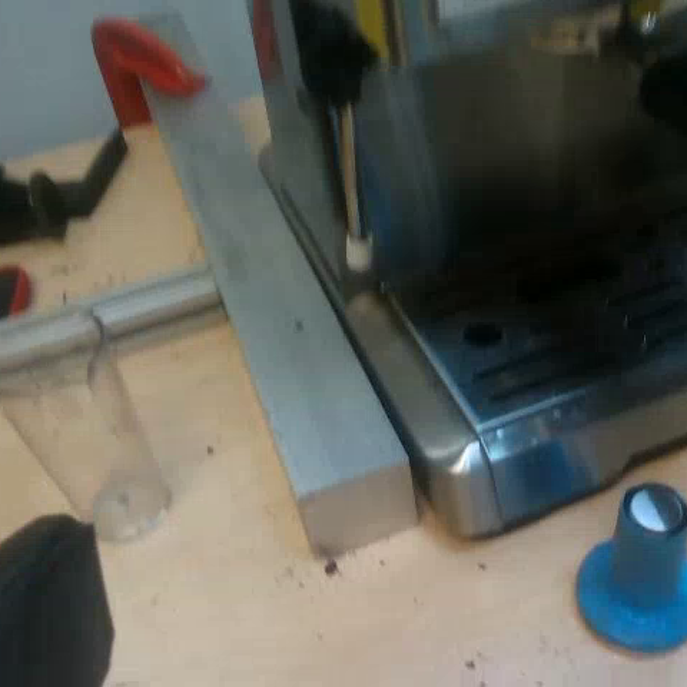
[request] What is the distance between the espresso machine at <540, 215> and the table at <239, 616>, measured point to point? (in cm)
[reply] 25.4
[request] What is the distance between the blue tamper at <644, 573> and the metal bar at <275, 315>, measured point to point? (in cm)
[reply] 22.0
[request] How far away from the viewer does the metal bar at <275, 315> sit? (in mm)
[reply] 448
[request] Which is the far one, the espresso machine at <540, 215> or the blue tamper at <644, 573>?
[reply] espresso machine
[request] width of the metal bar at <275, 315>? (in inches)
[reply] 2.0
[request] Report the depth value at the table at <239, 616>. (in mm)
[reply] 382
